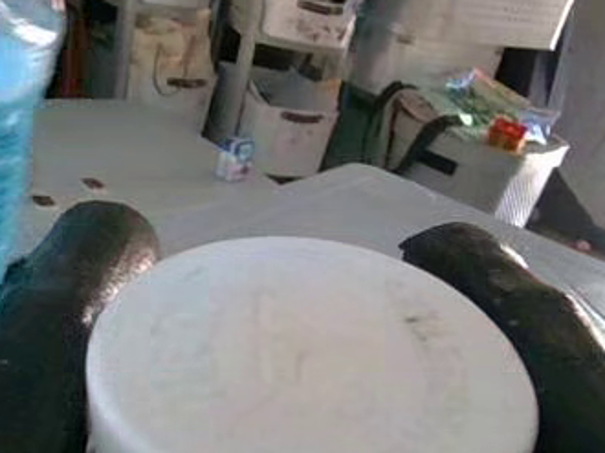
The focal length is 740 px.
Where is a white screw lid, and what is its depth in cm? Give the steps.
Pixel: (312, 409)
Edges: (87, 451), (532, 451)
Size in the image = 532 − 87 = 445 px
Actual size ≈ 3.4 cm
Distance from the camera = focal length × actual size ÷ size in the image = 740 × 3.4 ÷ 445 = 5.7 cm
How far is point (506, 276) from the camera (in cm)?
7.7
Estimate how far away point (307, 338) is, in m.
0.061
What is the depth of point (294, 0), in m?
1.355
